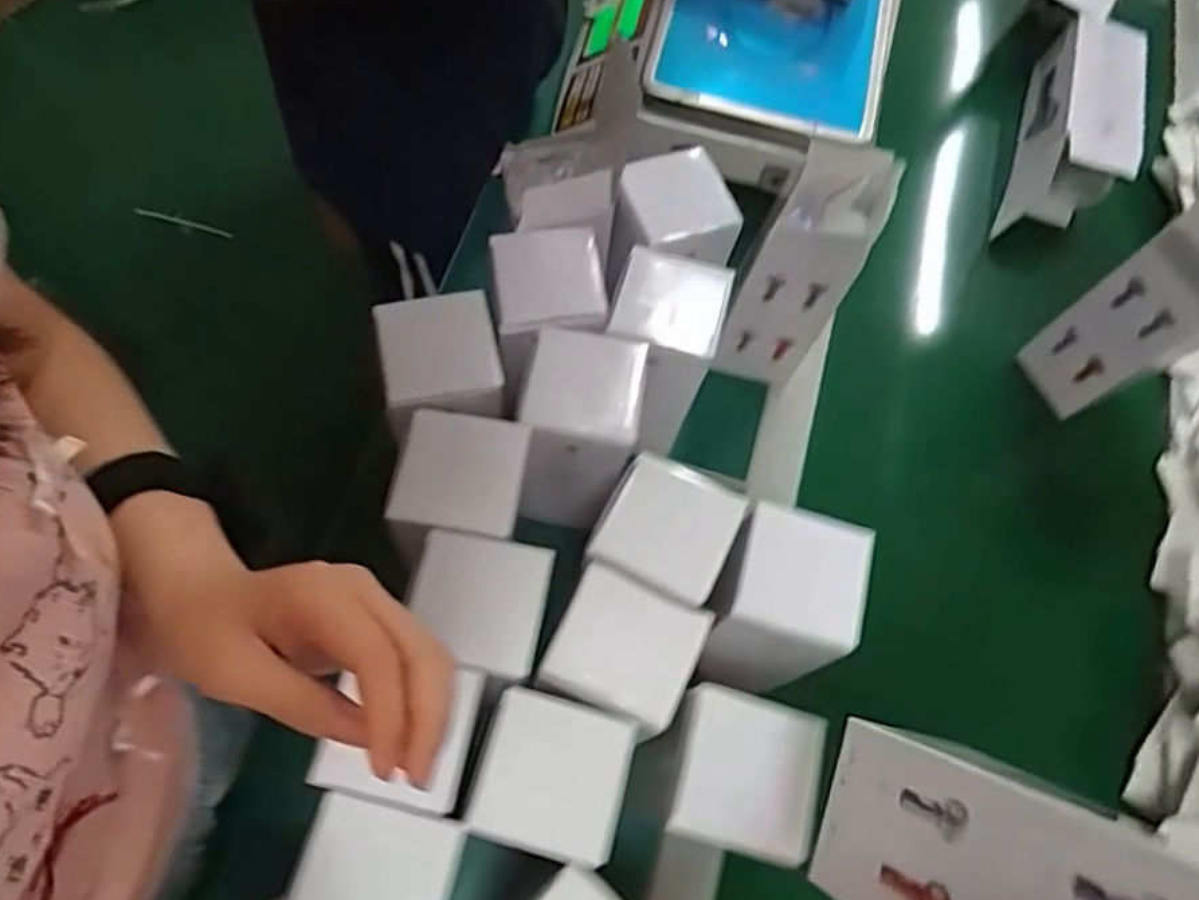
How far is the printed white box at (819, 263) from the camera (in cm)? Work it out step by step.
Endpoints: (867, 146), (747, 380)
True size: about 20.2 cm
Apparent size = sqrt((867 - 747)^2 + (380 - 146)^2) = 263 px
Focal length: about 810 px
Depth = focal length * true size / apparent size = 810 * 20.2 / 263 = 62.2 cm
